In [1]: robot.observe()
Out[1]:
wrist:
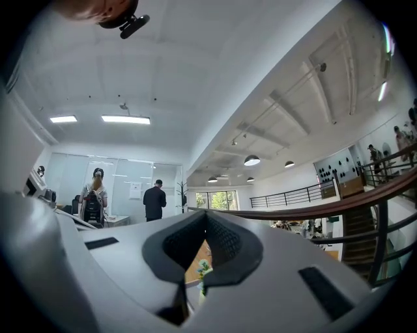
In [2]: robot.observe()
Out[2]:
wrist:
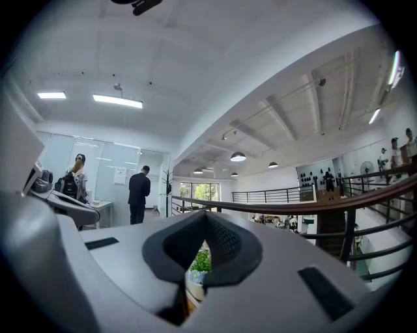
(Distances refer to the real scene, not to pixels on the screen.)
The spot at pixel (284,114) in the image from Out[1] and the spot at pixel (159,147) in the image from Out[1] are 4.87 m apart.
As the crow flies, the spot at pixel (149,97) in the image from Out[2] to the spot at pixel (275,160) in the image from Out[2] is 7.19 m.
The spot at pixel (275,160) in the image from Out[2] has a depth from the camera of 5.66 m.
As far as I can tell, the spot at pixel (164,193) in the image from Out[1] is 2.19 m from the camera.
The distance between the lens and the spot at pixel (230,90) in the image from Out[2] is 1.29 m.
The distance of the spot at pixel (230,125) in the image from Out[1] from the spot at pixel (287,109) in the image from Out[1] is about 3.23 m.
